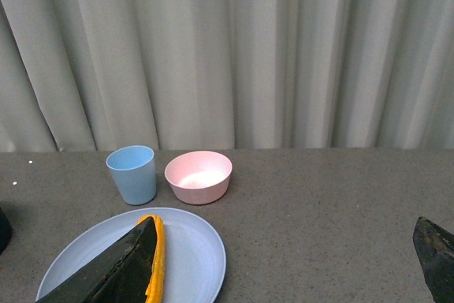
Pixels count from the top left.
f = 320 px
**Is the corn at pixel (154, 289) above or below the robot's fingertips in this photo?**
below

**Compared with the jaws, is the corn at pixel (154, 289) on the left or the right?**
left

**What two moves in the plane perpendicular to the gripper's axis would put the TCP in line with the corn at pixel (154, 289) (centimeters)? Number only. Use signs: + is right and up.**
[-12.1, -24.4]

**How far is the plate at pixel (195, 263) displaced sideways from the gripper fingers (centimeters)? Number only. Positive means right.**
-8.6

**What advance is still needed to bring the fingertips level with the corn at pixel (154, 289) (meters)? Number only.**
0.157

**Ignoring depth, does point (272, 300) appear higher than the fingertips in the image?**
no

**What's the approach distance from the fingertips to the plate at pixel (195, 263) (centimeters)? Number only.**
21.5

